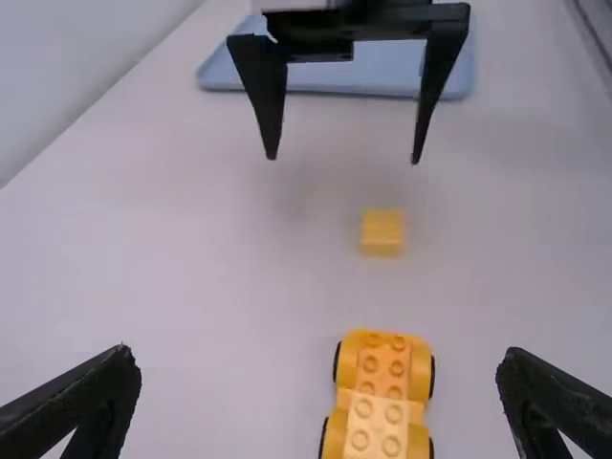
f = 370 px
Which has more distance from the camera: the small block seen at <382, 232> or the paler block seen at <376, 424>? The small block, I'd say.
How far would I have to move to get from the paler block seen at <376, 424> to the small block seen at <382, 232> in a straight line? Just about 149 millimetres.
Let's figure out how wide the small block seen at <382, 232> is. The small block seen at <382, 232>: about 36 millimetres.
